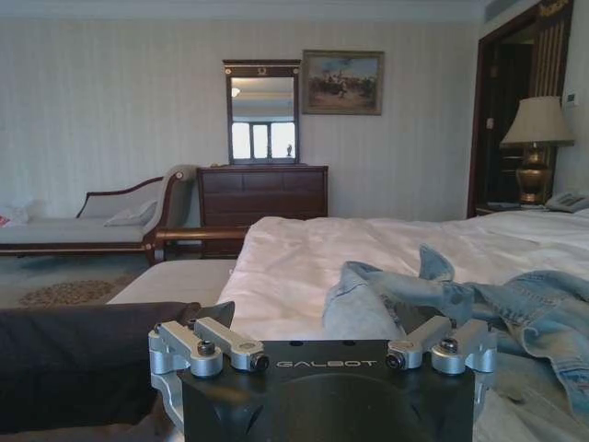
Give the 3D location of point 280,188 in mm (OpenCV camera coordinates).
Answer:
(-149, -329, 3251)

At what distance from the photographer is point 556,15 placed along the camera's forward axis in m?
2.589

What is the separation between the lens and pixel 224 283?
1.396 metres

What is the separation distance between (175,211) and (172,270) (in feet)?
5.510

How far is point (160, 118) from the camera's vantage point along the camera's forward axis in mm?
3561

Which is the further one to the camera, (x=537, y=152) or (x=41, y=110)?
(x=41, y=110)

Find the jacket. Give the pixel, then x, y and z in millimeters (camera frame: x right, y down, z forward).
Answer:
(515, 308), at (351, 135, 578)

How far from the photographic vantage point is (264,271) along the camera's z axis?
2.949 feet

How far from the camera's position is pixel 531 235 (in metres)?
1.342

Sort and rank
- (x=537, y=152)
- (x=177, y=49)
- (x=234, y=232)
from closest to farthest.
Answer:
(x=234, y=232) < (x=537, y=152) < (x=177, y=49)

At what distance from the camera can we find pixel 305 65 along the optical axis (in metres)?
3.557

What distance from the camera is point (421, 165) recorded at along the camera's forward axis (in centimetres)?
380.3

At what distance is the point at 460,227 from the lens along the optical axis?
5.491 ft

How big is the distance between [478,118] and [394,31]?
1205 mm

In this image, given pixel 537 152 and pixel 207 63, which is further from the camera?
pixel 207 63

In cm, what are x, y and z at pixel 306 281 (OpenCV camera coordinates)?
(2.3, 12.7, 82.3)

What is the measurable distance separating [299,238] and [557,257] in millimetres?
795

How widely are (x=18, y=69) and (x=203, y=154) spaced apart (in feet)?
6.178
